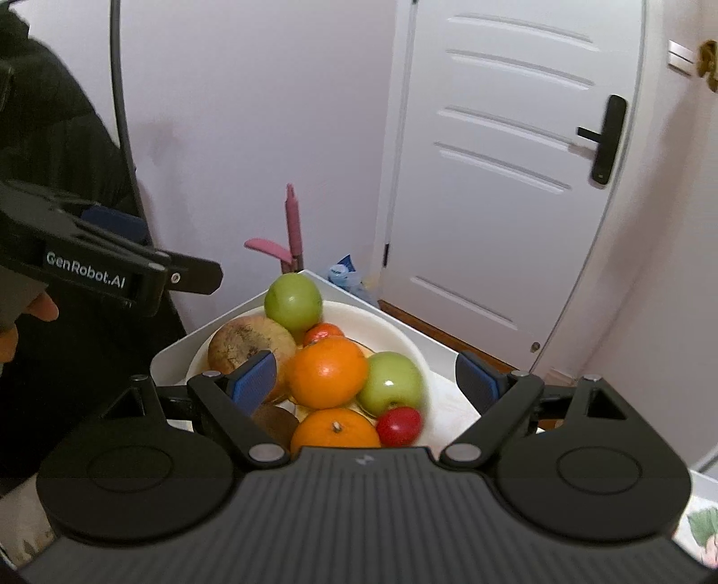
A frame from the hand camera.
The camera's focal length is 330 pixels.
Is the bowl at <395, 330> nearer to the camera than point <449, 154>, or the other way round?
bowl at <395, 330>

What's the as-the-crow-flies distance from point <218, 91> to point <258, 14> in centimetres? Number only.
21.6

What's the depth of point <355, 124> in this frame in centimetres? Number only.
102.8

Depth estimate for point <258, 14>, please. [centimetres] Number only.
56.5

Can you estimate how far point <449, 154> is from the bowl at <395, 330> in centimetres? Number only.
94.0

What is the depth value of point <218, 91> in centimetres? Number only.
60.4

